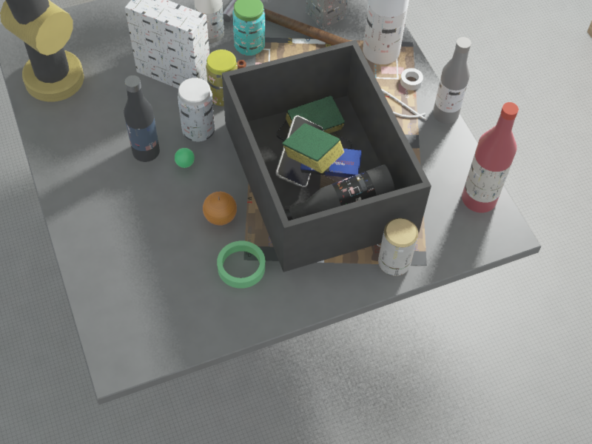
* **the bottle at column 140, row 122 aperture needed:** 6 cm.
